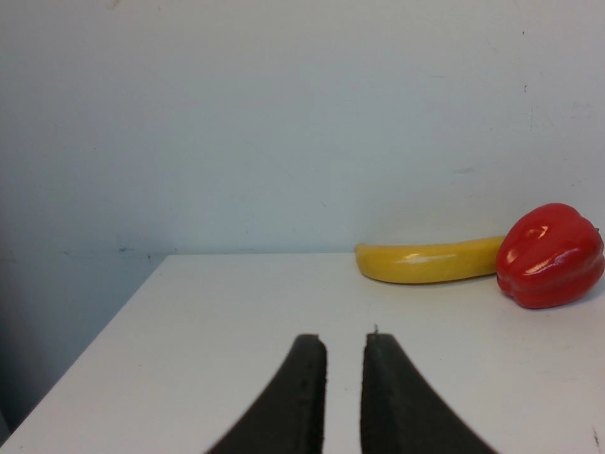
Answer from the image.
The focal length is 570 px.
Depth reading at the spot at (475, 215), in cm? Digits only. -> 56.2
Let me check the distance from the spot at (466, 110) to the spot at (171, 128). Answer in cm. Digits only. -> 28.7
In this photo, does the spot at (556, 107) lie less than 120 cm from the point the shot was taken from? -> yes
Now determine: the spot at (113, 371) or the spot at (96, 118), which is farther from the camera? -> spot at (96, 118)
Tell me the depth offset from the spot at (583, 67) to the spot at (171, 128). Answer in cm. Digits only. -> 9.1
